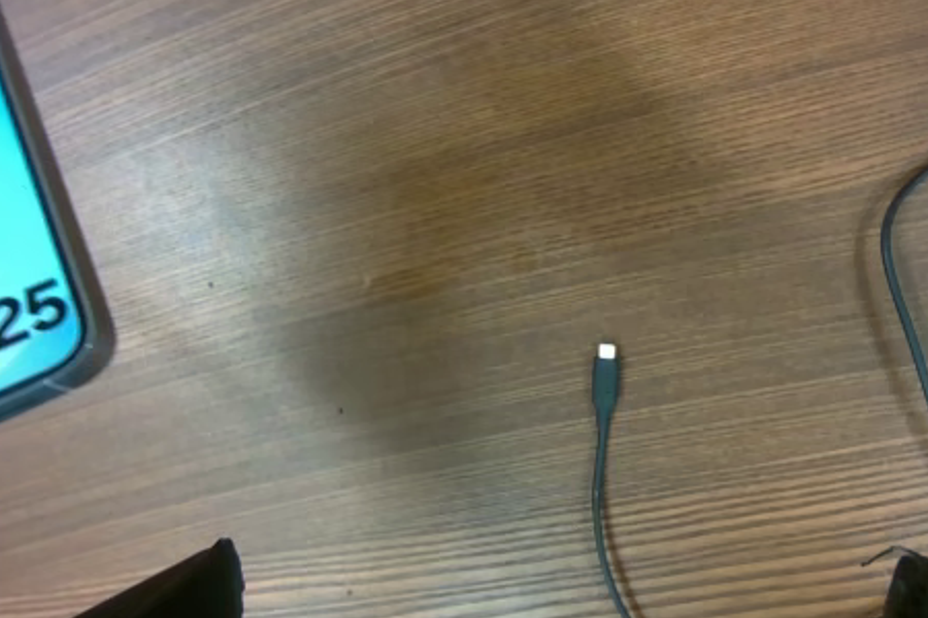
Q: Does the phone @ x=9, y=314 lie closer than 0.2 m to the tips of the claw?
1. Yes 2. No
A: 2
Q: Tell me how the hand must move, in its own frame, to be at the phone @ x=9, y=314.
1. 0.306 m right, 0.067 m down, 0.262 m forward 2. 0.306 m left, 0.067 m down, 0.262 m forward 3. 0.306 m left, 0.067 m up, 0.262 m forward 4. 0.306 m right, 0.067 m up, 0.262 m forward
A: 2
